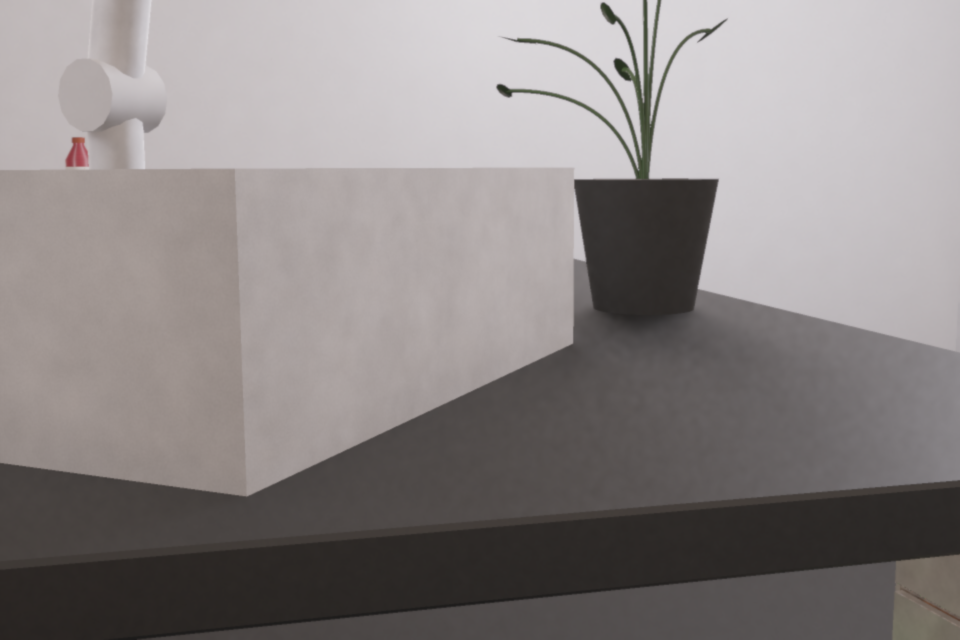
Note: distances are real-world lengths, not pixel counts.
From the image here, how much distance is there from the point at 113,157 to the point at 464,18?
2.88 metres

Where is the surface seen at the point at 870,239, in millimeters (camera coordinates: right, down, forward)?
(1608, -332, 4449)

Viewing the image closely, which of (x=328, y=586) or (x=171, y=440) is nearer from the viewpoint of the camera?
(x=328, y=586)

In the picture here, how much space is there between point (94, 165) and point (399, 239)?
0.72m

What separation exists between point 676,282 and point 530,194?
0.27 meters

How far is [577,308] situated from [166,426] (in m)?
0.56

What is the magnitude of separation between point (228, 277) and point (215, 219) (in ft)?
0.07

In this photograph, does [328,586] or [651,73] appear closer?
[328,586]

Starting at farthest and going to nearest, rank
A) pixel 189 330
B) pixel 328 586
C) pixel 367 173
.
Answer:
1. pixel 367 173
2. pixel 189 330
3. pixel 328 586

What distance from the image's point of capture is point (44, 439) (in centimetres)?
43.6

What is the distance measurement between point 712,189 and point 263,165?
2978 millimetres

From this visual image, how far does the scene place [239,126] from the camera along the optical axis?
143.31 inches

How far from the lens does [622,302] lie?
889 mm

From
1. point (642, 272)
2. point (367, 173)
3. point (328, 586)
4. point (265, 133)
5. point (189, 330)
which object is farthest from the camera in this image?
point (265, 133)

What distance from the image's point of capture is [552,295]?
2.298ft

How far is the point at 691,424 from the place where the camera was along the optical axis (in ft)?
1.66

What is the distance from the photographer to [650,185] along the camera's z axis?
854 millimetres

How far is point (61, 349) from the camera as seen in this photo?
1.397 ft

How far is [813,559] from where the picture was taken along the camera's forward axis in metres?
0.40

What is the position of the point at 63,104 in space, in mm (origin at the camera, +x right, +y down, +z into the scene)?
(-426, -221, 1106)

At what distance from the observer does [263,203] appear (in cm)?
40.0

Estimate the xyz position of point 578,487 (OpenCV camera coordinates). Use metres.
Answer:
(0.037, 0.063, 0.408)
